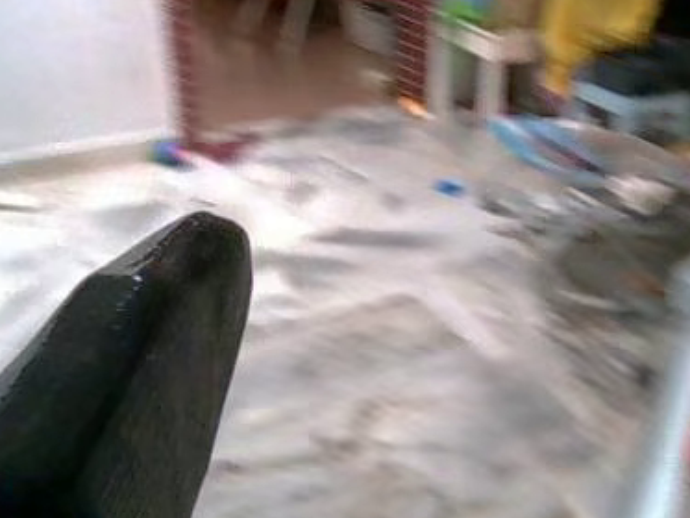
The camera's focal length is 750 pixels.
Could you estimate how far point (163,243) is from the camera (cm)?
9.4 cm
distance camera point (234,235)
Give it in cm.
11.0 cm
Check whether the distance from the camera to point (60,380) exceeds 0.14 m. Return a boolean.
false
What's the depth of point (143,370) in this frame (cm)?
7.0 cm
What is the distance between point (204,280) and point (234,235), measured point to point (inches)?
1.0 in
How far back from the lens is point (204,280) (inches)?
3.4 in
